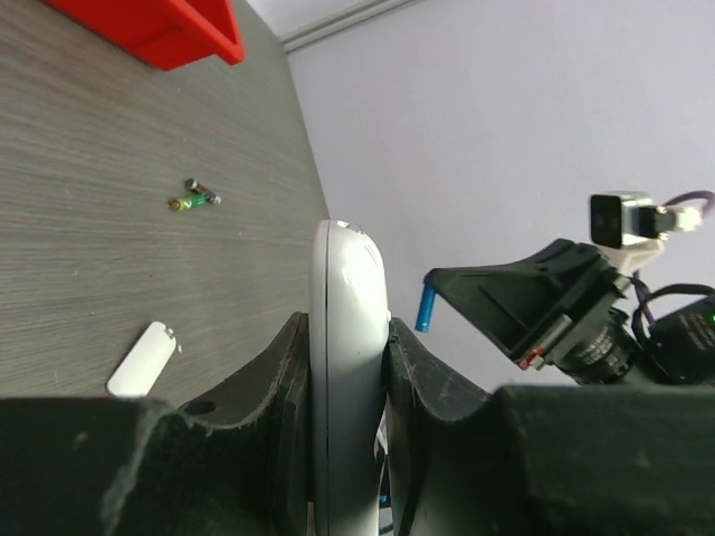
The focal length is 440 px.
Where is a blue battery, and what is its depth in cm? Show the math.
Position in the image: (428, 293)
Edges: (421, 330), (431, 287)
Span in pixels = √((431 − 421)² + (330 − 287)²) = 44 px
Physical span ≈ 3.2 cm
Distance = focal length × physical span / span in pixels = 440 × 3.2 / 44 = 32.0 cm
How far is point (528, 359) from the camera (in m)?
0.307
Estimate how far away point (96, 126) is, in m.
0.304
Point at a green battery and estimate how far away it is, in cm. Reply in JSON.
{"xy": [182, 203], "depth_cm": 36.2}
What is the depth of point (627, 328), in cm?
33.9
